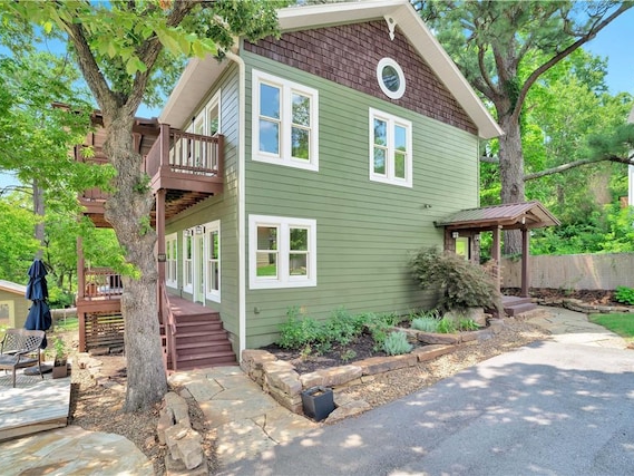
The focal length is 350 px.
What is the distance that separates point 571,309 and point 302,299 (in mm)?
9627

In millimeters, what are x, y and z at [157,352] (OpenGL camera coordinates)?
(-2370, -1710, -5294)

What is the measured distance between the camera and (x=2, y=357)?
6.95 meters

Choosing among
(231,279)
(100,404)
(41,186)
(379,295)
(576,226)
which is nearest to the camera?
(41,186)

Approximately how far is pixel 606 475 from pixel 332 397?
9.53 ft

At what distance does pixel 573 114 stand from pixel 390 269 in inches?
872

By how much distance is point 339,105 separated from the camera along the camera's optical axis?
8.68m

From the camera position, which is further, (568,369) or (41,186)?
(568,369)

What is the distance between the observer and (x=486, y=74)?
1453 centimetres

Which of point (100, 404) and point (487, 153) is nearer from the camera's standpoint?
point (100, 404)

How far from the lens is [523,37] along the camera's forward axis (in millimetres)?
15761

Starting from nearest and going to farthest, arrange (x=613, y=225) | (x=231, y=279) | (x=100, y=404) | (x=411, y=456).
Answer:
(x=411, y=456) → (x=100, y=404) → (x=231, y=279) → (x=613, y=225)

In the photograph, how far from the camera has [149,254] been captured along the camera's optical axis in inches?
208

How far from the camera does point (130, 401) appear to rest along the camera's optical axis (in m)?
5.11

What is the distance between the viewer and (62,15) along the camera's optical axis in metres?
2.58

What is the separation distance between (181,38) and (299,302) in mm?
6037

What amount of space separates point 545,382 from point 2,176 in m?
23.1

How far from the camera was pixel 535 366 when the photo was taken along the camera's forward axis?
20.2 feet

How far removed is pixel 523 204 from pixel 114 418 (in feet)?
35.2

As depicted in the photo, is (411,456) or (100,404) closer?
(411,456)

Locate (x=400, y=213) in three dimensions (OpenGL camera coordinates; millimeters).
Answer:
(2383, 698, -9945)

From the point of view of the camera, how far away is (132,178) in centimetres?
520

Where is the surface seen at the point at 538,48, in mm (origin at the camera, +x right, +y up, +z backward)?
(8485, 7245, -13235)
